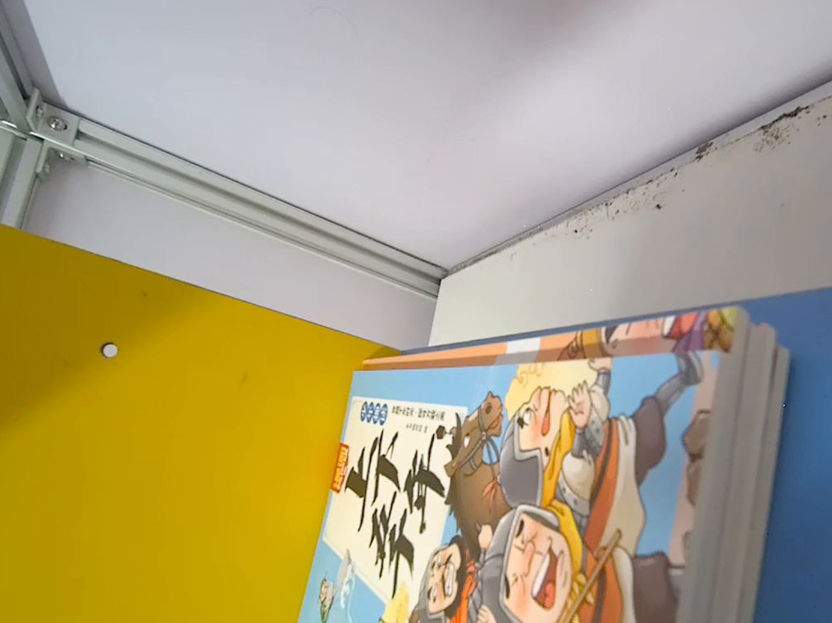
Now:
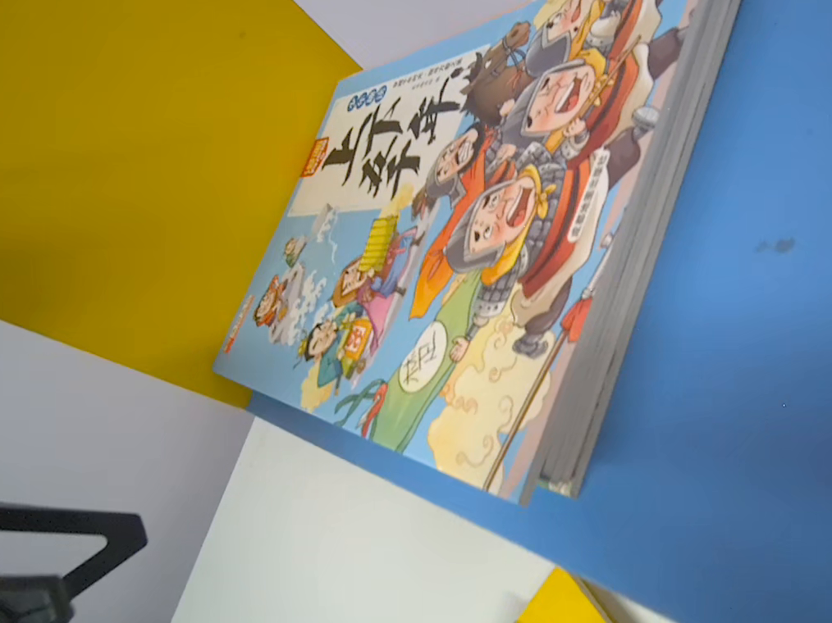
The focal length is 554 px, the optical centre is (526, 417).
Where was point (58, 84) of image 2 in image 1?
[76, 517]
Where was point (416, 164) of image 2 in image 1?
[410, 557]
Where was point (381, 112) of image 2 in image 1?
[384, 444]
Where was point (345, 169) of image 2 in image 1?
[359, 507]
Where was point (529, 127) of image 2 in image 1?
[507, 599]
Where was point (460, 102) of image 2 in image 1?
[444, 487]
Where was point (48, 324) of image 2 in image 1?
out of view
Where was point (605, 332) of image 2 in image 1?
out of view
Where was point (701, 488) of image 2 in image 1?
out of view
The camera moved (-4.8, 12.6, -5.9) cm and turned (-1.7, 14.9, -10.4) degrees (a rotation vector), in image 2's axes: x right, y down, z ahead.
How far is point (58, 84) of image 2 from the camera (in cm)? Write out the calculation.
Match in image 1: (76, 517)
Lens distortion: small, but non-square pixels can throw off triangulation
Depth ≈ 23.6 cm
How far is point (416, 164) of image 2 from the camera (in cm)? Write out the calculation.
Match in image 1: (410, 557)
Lens distortion: small, but non-square pixels can throw off triangulation
Depth ≈ 23.2 cm
